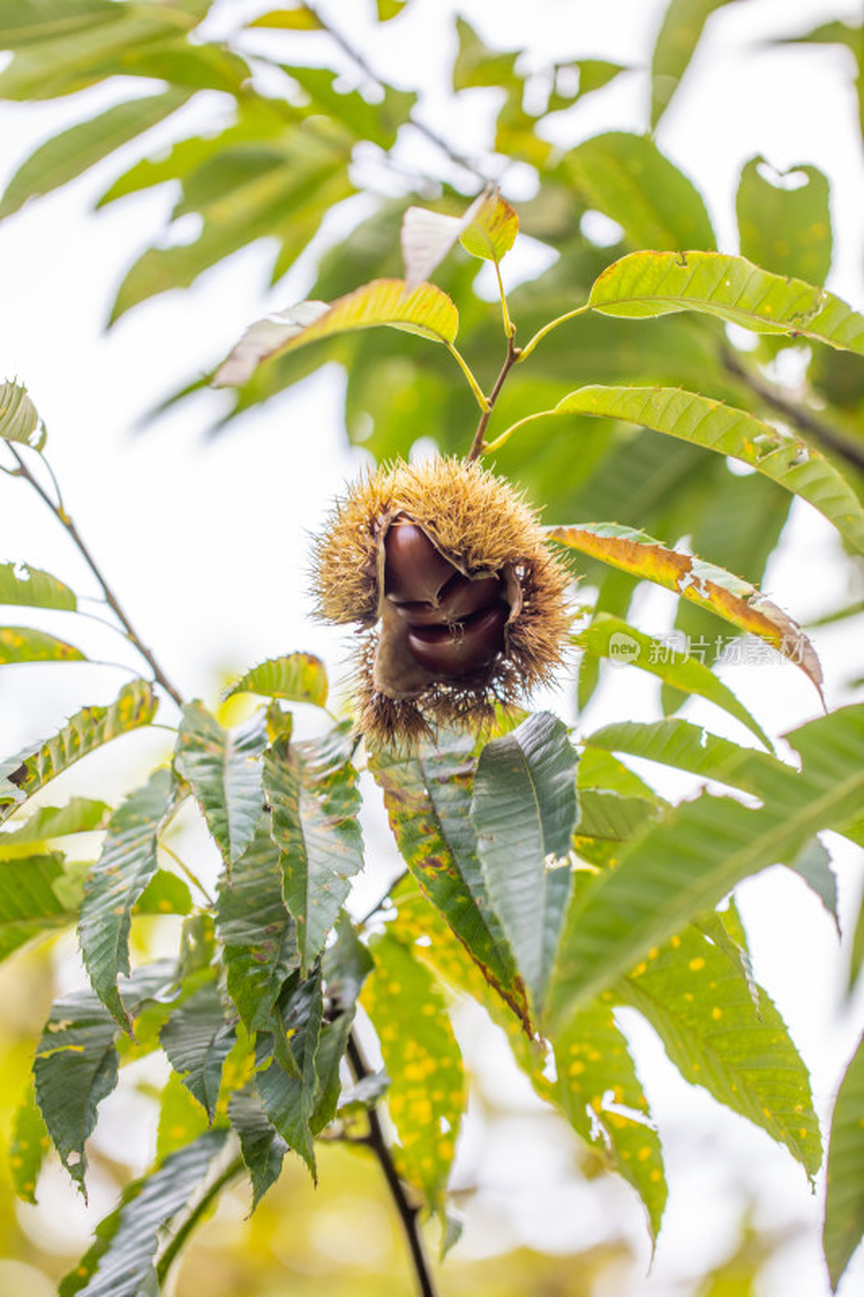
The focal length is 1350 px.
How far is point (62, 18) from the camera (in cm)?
51.8
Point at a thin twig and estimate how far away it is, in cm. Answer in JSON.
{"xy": [493, 399], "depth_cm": 36.6}
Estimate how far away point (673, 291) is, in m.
0.354
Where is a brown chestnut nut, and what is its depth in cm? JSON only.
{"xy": [454, 602], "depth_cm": 37.8}
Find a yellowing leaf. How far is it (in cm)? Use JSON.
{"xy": [696, 587], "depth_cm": 35.7}
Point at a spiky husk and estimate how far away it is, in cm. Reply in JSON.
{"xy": [472, 547], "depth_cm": 37.4}
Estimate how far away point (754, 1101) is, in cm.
36.6
